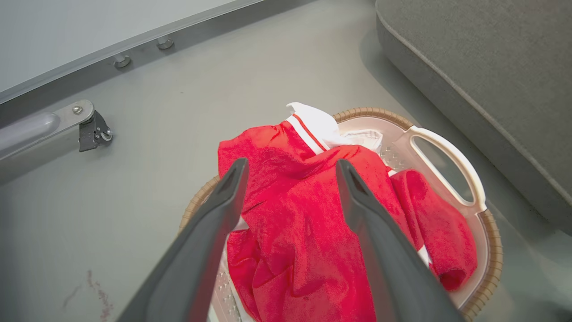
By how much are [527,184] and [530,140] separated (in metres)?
0.094

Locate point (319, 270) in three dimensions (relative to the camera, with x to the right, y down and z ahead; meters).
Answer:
(0.030, 0.112, 0.203)

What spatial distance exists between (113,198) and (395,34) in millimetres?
580

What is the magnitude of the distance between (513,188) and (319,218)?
0.422m

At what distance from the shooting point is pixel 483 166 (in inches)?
16.02

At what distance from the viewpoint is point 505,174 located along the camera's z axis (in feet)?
1.176

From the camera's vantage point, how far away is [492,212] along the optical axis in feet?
1.228

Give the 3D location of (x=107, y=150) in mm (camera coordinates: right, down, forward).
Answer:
(-348, -4, 406)

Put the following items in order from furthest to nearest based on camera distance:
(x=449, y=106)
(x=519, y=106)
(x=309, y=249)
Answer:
(x=449, y=106) > (x=519, y=106) > (x=309, y=249)

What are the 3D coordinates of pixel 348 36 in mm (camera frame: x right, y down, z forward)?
(153, -296, 551)

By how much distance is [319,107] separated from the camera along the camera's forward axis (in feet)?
1.501

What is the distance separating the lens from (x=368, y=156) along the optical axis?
25.6 centimetres

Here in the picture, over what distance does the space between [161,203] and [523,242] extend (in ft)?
2.069

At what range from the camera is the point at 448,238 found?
0.208 meters

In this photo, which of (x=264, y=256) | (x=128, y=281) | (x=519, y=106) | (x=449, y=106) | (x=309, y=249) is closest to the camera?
(x=309, y=249)

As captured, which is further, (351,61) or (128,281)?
(351,61)

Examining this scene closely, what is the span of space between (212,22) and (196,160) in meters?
0.391

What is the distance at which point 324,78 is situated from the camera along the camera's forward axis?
491mm

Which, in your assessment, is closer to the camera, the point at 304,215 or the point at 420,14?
the point at 304,215

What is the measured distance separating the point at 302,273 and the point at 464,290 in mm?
164

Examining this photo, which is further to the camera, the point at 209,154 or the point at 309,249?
the point at 209,154

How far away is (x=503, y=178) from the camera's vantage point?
398mm

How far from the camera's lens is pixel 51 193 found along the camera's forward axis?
36.8cm
